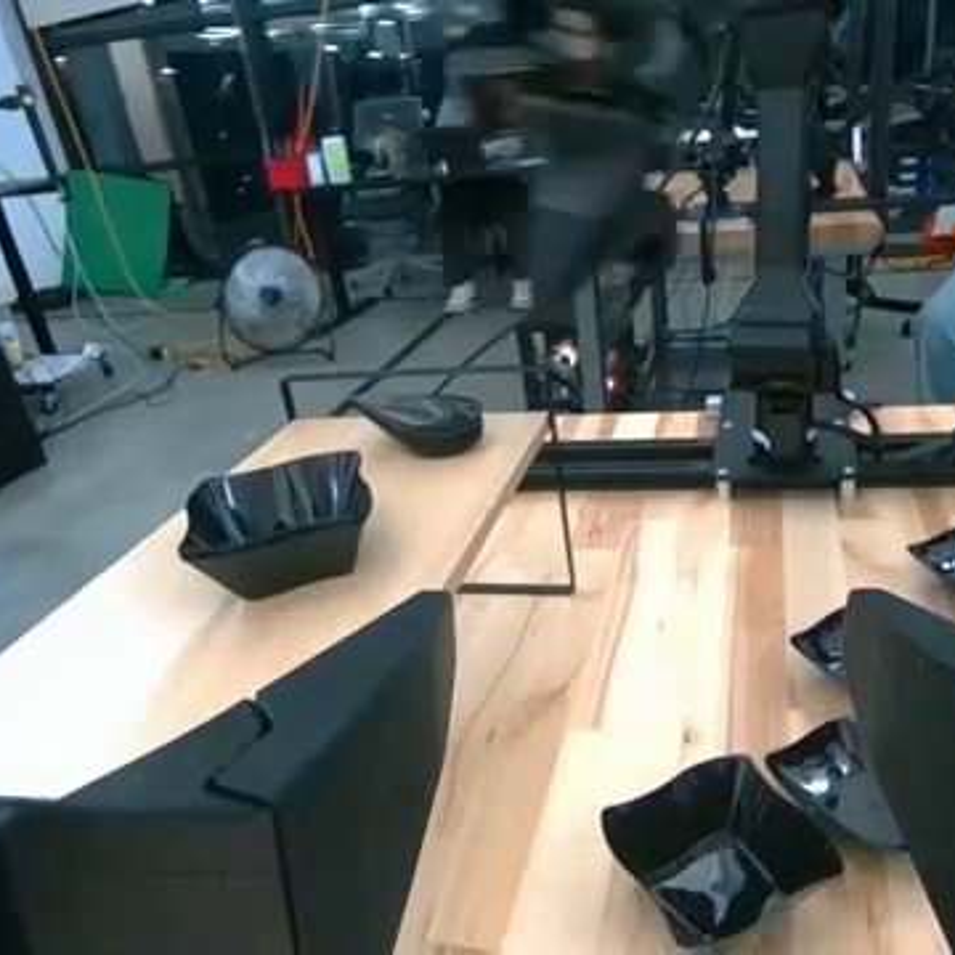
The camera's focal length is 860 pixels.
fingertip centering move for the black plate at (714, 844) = Right by 57 millimeters, then down by 251 millimeters
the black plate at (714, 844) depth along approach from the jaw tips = 237 millimeters
